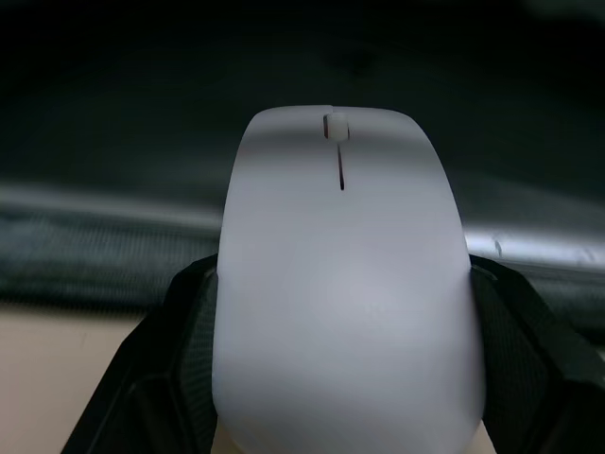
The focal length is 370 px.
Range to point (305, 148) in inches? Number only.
3.9

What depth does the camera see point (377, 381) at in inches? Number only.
2.7

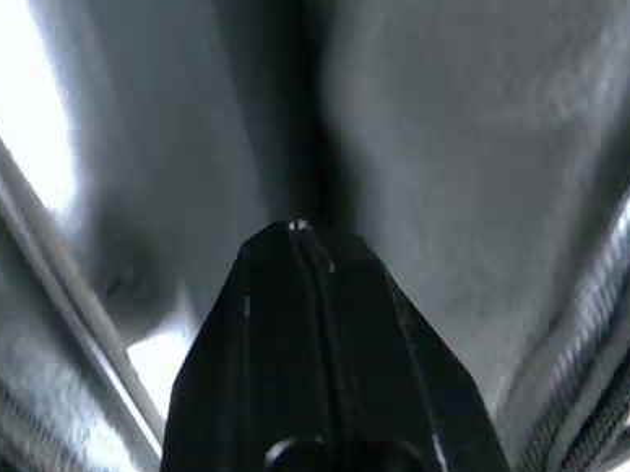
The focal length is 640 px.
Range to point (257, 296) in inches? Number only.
2.8

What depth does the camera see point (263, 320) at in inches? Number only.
2.7

